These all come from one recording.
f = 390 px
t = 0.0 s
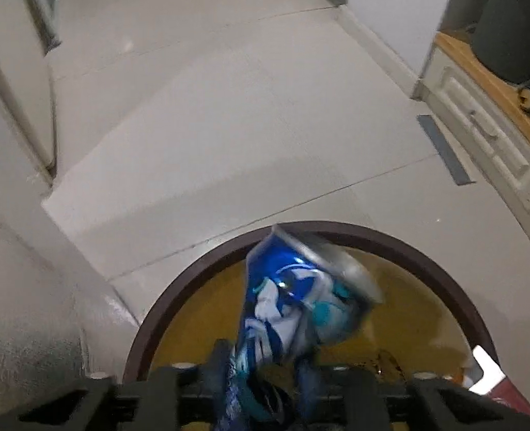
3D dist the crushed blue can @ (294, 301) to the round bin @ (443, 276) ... 0.182m
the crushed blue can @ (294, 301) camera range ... 0.112m
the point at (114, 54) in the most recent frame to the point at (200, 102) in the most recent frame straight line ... 0.434m
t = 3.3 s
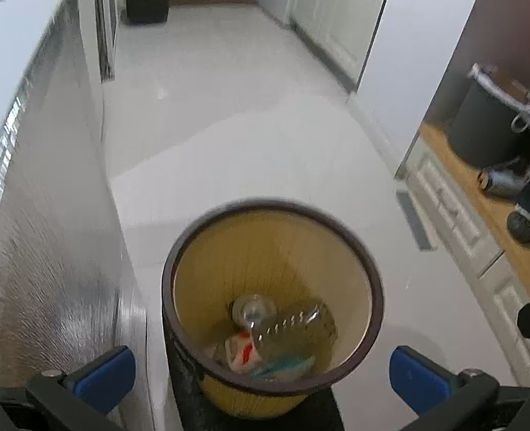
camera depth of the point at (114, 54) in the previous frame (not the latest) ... 1.183m
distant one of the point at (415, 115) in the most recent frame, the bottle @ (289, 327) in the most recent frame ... The point at (415, 115) in the most recent frame
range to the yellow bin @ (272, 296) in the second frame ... 0.589m
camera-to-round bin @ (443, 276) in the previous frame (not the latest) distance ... 0.249m
